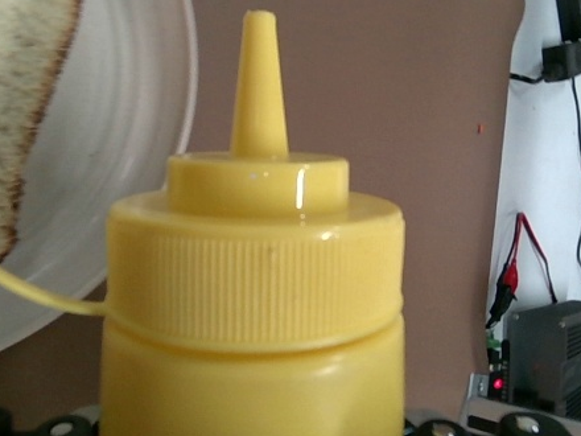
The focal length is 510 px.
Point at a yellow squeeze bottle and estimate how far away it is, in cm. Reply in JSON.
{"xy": [252, 346], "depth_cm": 7.9}
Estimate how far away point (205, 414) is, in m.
0.08
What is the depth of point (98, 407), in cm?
11.7
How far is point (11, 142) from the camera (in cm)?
15.6
